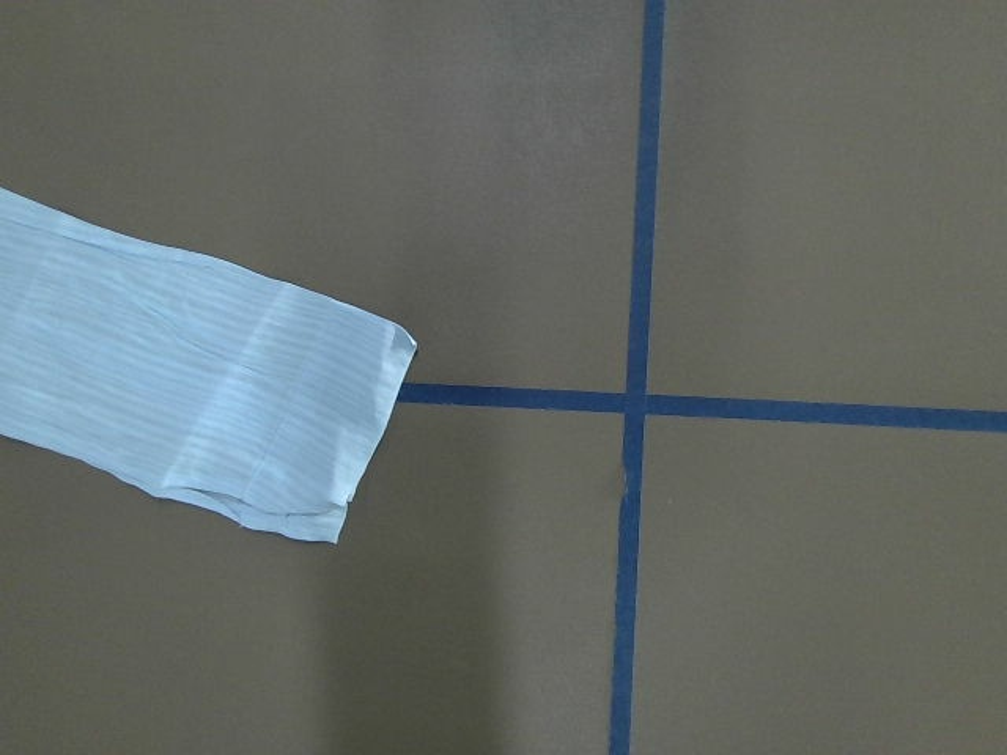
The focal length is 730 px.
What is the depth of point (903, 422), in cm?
34.5
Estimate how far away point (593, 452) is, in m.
0.352
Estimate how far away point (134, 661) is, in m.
0.359
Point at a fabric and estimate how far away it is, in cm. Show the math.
Pixel: (232, 392)
Opposite edges: (134, 485), (211, 259)
Size in pixels = sqrt((211 - 134)**2 + (485 - 259)**2) = 239 px
Physical size ~ 12.0 cm
Distance from the camera = focal length * physical size / size in pixels = 730 * 12.0 / 239 = 36.7 cm
